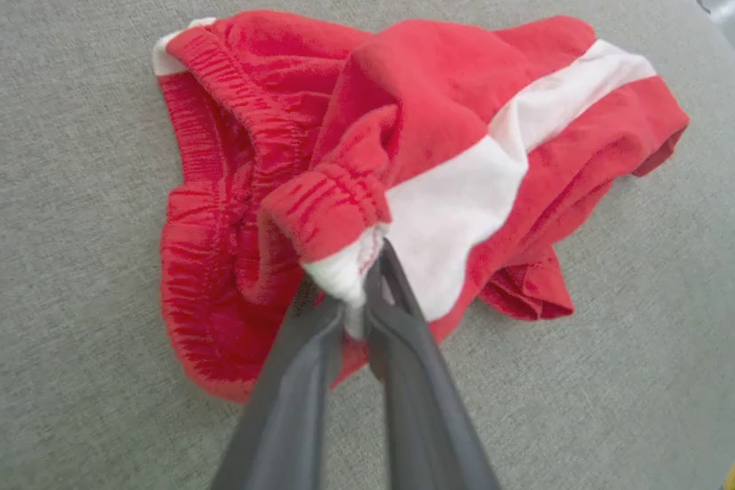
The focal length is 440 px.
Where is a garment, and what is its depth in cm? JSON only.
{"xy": [448, 108], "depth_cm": 11.6}
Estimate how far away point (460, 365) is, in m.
0.174
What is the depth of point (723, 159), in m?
0.291
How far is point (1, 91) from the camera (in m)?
0.157
